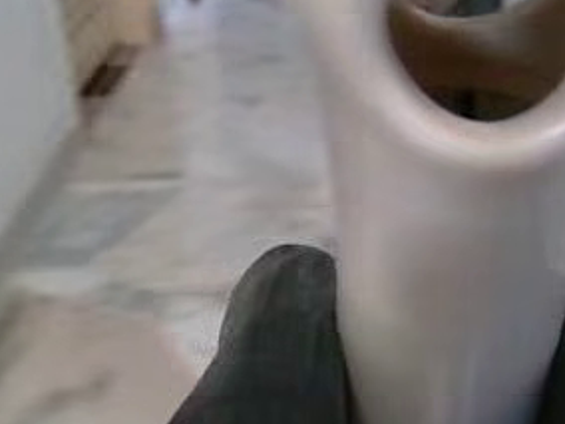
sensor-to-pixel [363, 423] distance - 75 millimeters
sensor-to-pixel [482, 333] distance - 66 millimeters
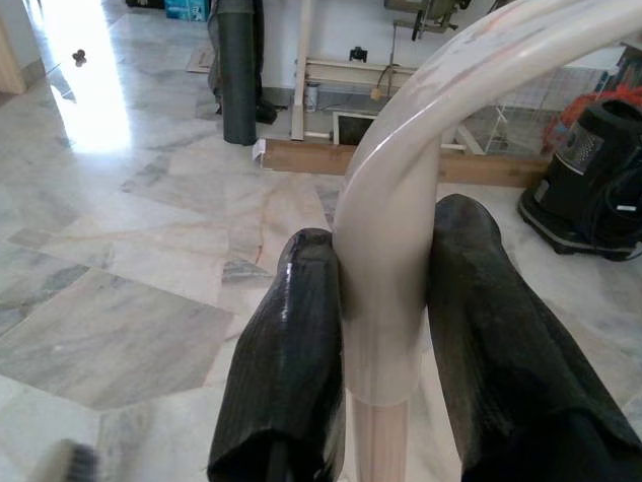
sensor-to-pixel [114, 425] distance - 765 millimeters
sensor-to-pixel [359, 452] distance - 134 millimeters
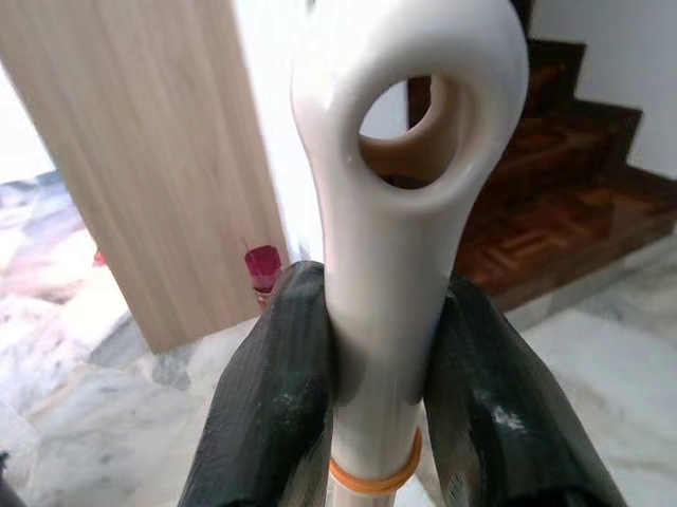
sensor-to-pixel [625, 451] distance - 834 millimeters
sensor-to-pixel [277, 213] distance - 1182 millimeters
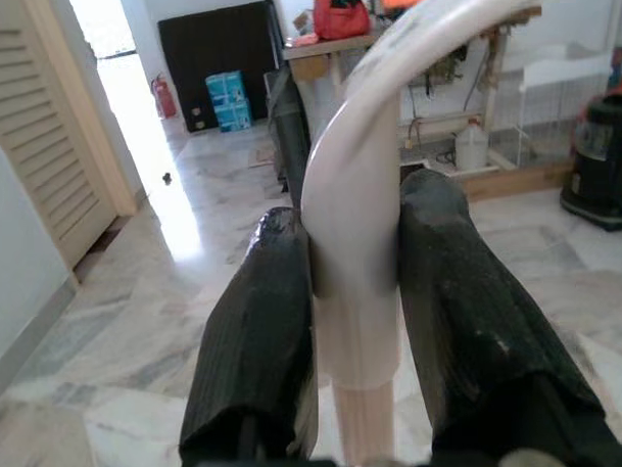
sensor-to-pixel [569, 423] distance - 71 millimeters
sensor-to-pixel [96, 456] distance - 996 millimeters
